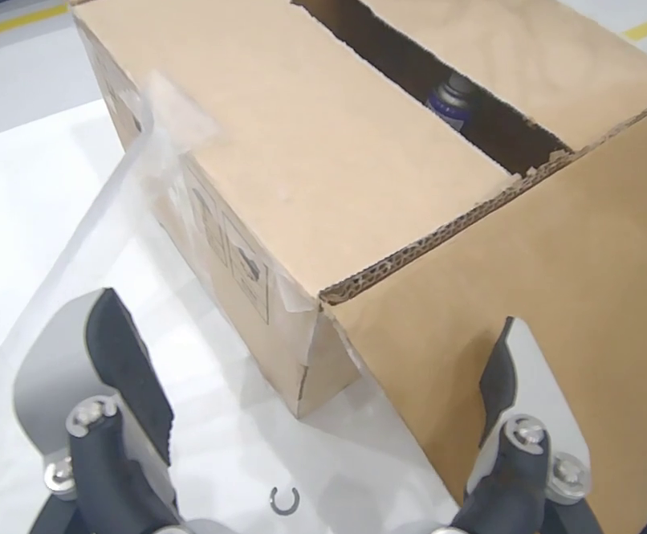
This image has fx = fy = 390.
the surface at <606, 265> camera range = 15.4 centimetres.
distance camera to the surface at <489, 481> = 7.2 centimetres.
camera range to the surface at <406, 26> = 27.4 centimetres.
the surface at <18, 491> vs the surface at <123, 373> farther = The surface at <18, 491>.
